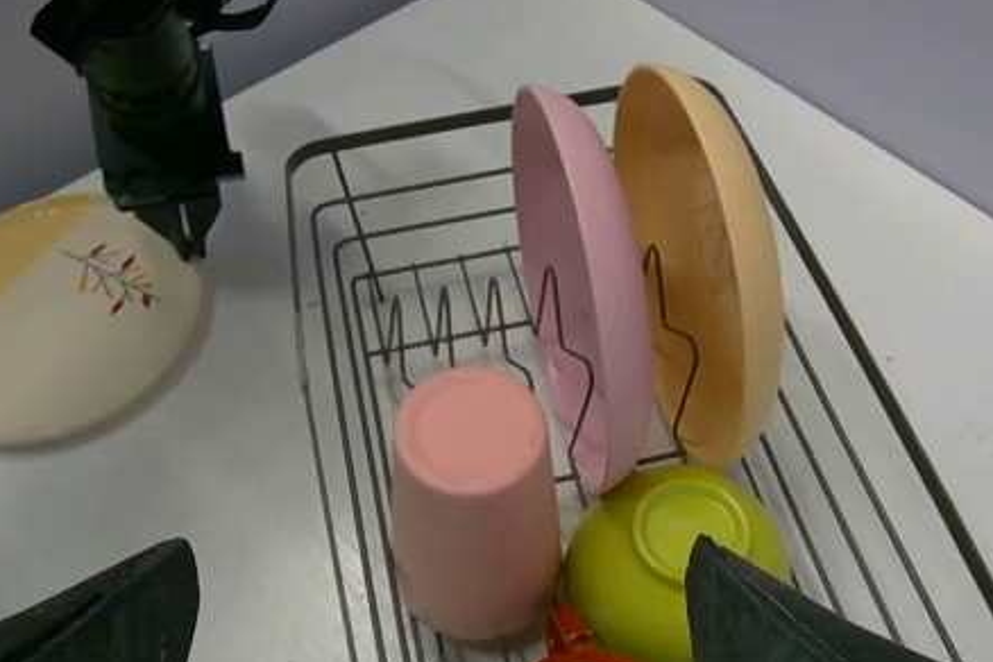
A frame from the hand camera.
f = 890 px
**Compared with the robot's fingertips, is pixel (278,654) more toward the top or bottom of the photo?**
Pixel (278,654) is nearer the bottom of the photo than the robot's fingertips.

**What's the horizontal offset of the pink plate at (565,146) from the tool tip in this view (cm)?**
It's 4.2 centimetres to the right.

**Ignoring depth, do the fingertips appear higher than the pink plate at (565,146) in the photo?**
No.

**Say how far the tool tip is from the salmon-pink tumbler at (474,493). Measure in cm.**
18.6 centimetres in a straight line.

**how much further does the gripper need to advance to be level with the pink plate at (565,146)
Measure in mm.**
241 millimetres from the fingertips.

